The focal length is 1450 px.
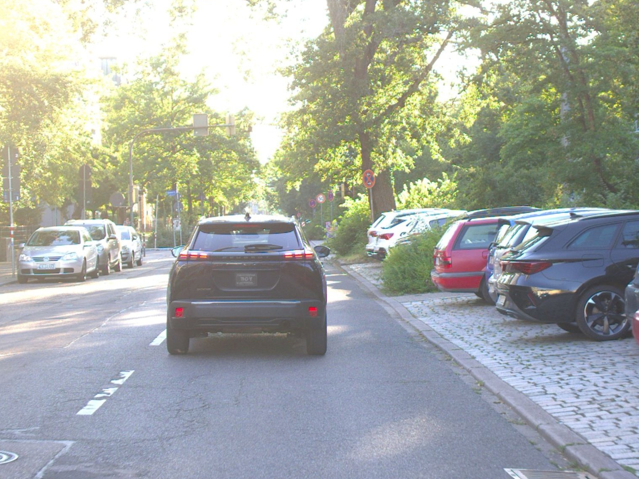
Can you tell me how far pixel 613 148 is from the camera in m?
33.0

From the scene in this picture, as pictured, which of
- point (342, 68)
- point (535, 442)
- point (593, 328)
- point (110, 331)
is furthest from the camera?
point (342, 68)

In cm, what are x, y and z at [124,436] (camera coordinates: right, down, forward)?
(-133, 134, 985)

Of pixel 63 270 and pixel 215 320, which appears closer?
pixel 215 320

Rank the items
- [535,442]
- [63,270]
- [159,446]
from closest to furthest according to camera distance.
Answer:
1. [159,446]
2. [535,442]
3. [63,270]

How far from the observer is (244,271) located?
14936 mm

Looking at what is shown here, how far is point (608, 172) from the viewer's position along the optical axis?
34568 millimetres

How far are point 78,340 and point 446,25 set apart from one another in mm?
25699

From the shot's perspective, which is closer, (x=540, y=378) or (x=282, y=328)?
(x=540, y=378)

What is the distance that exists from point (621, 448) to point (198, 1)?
35.5 m

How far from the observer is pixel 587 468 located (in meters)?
9.32

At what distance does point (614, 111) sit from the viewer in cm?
3600

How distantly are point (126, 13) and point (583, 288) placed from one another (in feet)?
93.8

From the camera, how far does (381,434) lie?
10.2 meters

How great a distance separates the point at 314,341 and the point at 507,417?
420cm

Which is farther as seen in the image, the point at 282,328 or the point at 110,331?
the point at 110,331

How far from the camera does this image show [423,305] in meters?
25.2

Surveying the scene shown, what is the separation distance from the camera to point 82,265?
3729 centimetres

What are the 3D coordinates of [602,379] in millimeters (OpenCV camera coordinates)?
(2540, 1246, 13008)

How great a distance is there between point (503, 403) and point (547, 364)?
7.52 feet

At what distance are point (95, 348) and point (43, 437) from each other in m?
6.48

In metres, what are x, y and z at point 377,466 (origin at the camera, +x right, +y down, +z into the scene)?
(0.36, 1.38, 8.87)

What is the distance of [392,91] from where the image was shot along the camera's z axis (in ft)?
147
